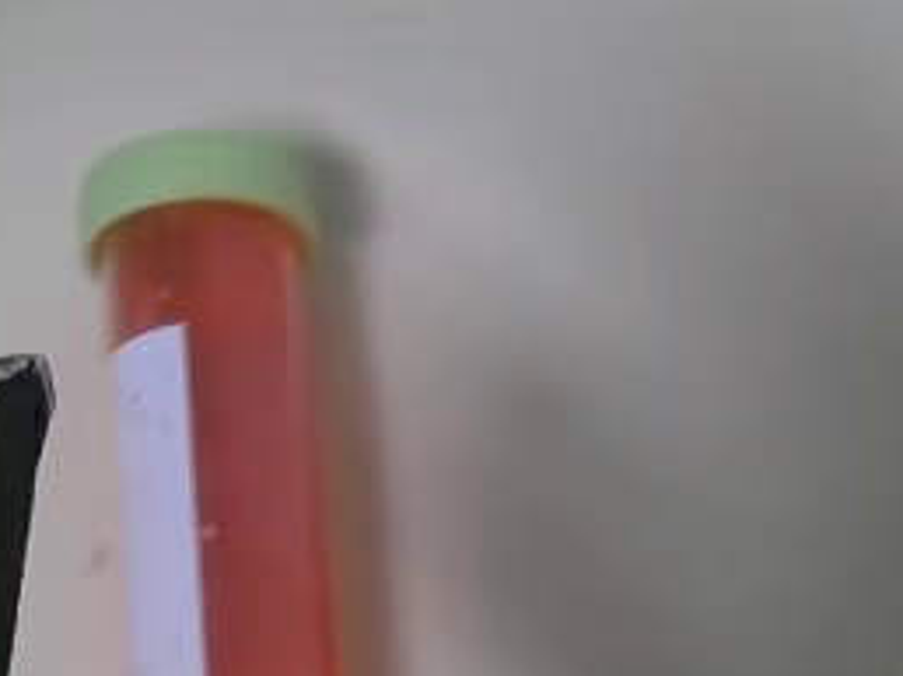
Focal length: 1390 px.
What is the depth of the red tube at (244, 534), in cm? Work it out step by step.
Actual span: about 2.8 cm
Opposite edges: (121, 544), (331, 528)
Apparent span = sqrt((331 - 121)^2 + (544 - 528)^2) = 211 px
Distance from the camera = focal length * actual span / apparent span = 1390 * 2.8 / 211 = 18.4 cm
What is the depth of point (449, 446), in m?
0.197
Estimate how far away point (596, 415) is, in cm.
19.7
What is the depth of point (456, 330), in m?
0.204
